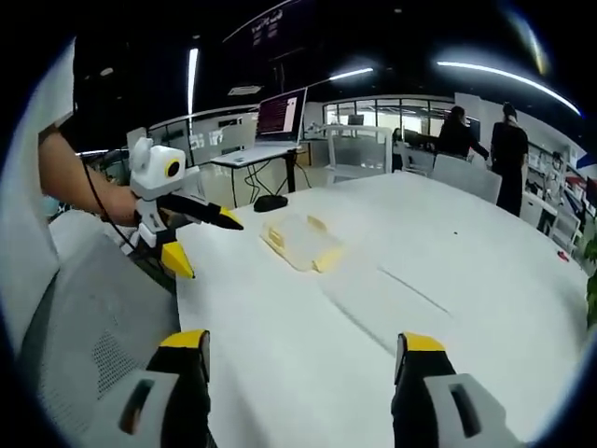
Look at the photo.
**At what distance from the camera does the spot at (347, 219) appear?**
About 18 in

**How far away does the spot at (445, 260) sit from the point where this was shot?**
About 12 in

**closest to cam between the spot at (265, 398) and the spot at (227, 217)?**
The spot at (265, 398)

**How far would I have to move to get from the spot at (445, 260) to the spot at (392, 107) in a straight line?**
About 205 in

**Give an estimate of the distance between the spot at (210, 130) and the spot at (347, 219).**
About 210 in

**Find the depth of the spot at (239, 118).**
About 167 in

